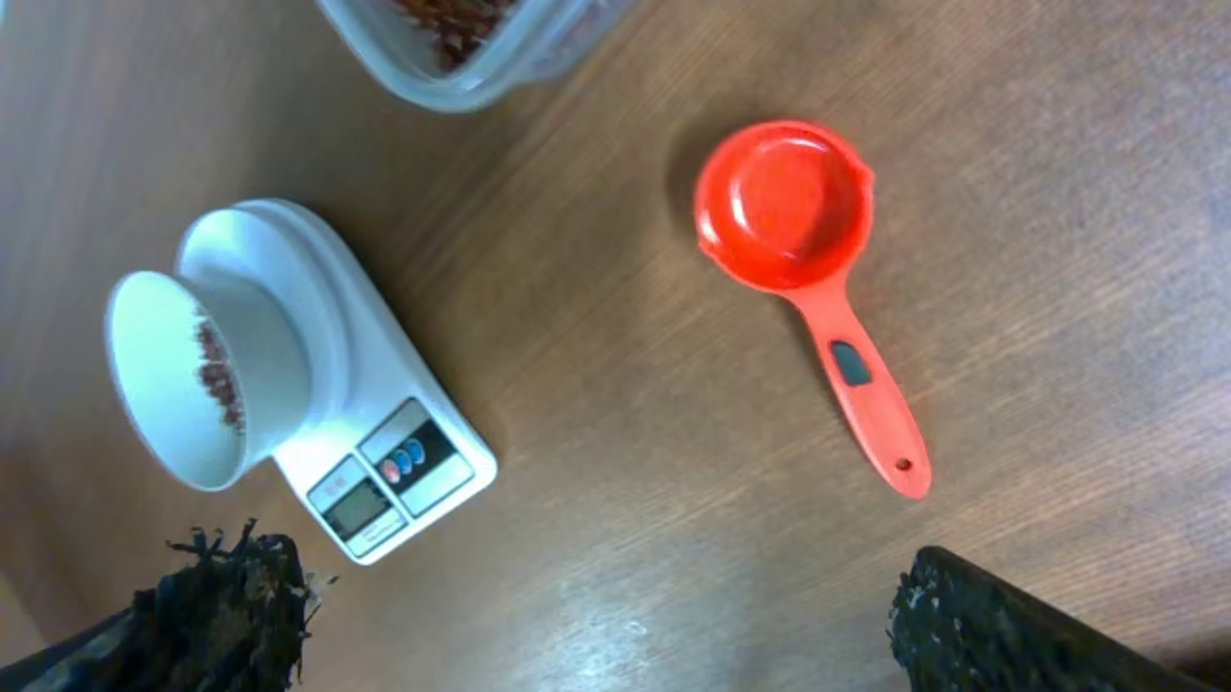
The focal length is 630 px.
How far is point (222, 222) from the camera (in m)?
0.348
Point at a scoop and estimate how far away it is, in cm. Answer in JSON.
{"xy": [783, 189], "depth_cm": 23.7}
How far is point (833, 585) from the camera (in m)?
0.272
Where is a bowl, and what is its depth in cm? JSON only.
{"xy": [206, 439], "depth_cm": 36.8}
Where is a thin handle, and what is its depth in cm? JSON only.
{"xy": [878, 416], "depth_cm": 23.9}
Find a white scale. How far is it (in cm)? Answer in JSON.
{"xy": [387, 460], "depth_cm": 36.3}
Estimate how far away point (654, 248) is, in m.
0.272
